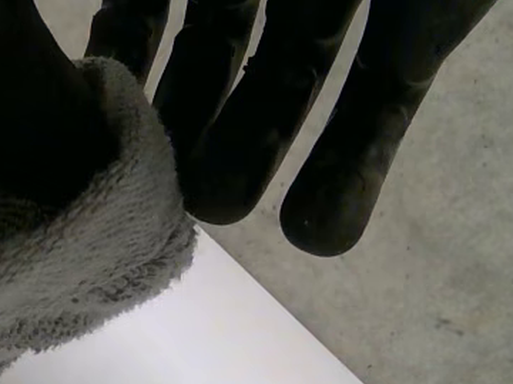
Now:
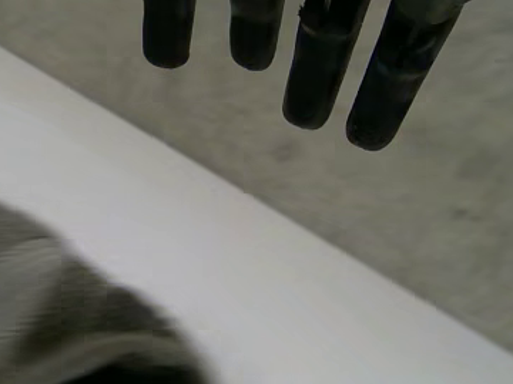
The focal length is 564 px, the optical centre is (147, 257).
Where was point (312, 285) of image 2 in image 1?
[275, 370]
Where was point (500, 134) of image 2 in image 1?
[502, 251]
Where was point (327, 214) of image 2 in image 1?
[304, 291]
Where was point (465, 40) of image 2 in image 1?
[486, 145]
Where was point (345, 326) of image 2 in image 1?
out of view
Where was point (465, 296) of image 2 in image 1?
out of view
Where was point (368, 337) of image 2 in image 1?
out of view
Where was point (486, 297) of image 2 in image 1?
out of view
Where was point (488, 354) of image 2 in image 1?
out of view
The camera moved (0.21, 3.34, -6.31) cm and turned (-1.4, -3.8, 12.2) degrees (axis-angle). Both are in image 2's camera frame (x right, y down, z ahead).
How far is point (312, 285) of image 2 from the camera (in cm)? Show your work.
Match in image 1: (275, 370)
Lens distortion: small
With the camera's turn undone = (275, 370) rotated by (1.4, 3.8, -12.2) degrees = (334, 324)
Parallax in y = 324 − 285 = 39 px
Pixels from centre = 324 − 257 = 67 px
Depth = (focal length × move down − pixels from centre × move ahead) / parallax = (564 × 3.34 − 67 × (-6.31)) / 39 = (1883.76 − (-422.77)) / 39 = 2306.53 / 39 = 59.1 cm
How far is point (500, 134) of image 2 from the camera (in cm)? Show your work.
Match in image 1: (502, 251)
Lens distortion: too large to triangulate
Estimated depth ≈ 58.2 cm
